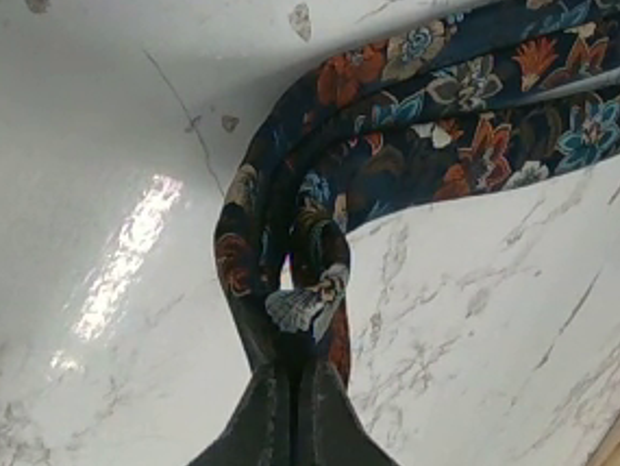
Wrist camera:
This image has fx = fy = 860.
### i need the depth for the spot at [166, 29]
a: 87.8 inches
b: 40.0 inches
c: 18.2 inches
d: 8.3 inches
d: 8.3 inches

### Estimate the camera's range to the spot at [584, 33].
a: 12.1 inches
b: 49.2 inches
c: 24.4 inches
a: 12.1 inches

### Could you work out the distance between the spot at [538, 140] and the spot at [166, 29]?
a: 3.2 inches
b: 1.7 inches
c: 0.9 inches
d: 6.0 inches
d: 6.0 inches

### Tell me the distance from the viewpoint to the spot at [538, 140].
a: 23.1 inches
b: 12.2 inches
b: 12.2 inches

### I need to know if the spot at [516, 116] is closer than 7 inches to the camera.
a: No
b: Yes
a: No

### The spot at [462, 382] is how far from the camera?
a: 27.3 inches
b: 8.2 inches
c: 4.5 inches
d: 15.0 inches
d: 15.0 inches

### What's the depth to the spot at [375, 114]?
a: 19.9 inches
b: 10.2 inches
b: 10.2 inches

### What distance is the spot at [516, 373] from the camera at?
a: 7.6 inches
b: 16.1 inches
b: 16.1 inches

